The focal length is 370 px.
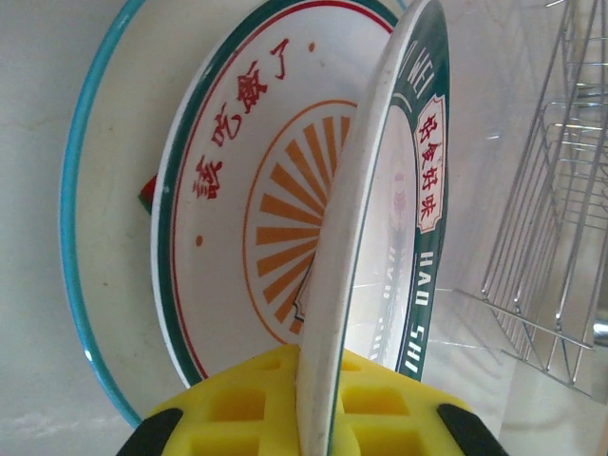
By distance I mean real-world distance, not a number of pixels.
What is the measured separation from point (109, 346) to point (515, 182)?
1.358ft

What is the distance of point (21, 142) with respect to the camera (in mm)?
91

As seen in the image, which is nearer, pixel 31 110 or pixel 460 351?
pixel 31 110

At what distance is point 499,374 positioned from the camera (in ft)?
1.643

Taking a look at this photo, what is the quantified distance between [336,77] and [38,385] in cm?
14.6

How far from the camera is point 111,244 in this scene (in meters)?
0.110

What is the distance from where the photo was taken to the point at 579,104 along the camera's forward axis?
385mm

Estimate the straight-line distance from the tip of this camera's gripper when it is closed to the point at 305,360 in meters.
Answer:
0.032

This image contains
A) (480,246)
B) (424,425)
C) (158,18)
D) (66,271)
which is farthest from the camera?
(480,246)

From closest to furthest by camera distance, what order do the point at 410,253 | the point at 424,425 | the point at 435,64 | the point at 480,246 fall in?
the point at 424,425, the point at 435,64, the point at 410,253, the point at 480,246

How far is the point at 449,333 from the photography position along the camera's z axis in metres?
0.336

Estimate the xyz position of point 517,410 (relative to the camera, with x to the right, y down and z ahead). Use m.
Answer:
(0.358, 0.308, 0.622)

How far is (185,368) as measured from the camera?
0.370 feet

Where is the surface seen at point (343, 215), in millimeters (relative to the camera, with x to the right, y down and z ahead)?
(7, -2, 63)

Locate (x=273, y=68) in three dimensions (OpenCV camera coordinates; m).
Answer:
(-0.011, -0.053, 0.125)

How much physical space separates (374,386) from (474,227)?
31.1 cm

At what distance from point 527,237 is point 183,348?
0.505 m

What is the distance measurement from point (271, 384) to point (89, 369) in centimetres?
7.0

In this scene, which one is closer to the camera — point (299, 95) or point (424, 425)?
point (424, 425)

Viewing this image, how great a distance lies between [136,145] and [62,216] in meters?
0.033

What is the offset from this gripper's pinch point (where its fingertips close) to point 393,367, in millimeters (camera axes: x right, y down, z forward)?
(43, 35, 92)

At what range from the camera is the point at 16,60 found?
0.088 m

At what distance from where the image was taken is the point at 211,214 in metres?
0.118

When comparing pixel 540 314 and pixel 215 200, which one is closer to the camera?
pixel 215 200

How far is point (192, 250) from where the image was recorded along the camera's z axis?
11.4cm

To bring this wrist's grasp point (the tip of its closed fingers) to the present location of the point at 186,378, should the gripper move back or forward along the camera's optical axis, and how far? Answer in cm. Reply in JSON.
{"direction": "forward", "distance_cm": 1.9}

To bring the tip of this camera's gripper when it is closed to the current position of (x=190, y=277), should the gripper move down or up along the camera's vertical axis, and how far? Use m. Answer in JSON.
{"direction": "up", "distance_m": 0.019}
